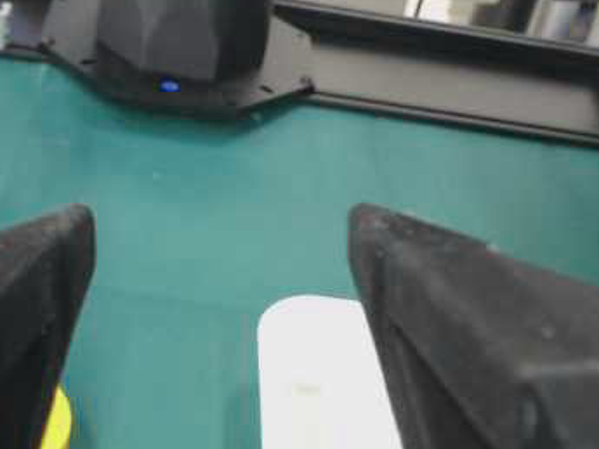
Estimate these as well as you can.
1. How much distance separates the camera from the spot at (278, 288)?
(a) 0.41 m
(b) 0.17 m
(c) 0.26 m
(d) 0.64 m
d
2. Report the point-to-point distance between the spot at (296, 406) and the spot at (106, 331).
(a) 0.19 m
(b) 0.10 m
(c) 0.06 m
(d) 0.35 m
b
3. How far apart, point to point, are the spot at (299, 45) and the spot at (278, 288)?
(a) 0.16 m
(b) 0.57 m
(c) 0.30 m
c
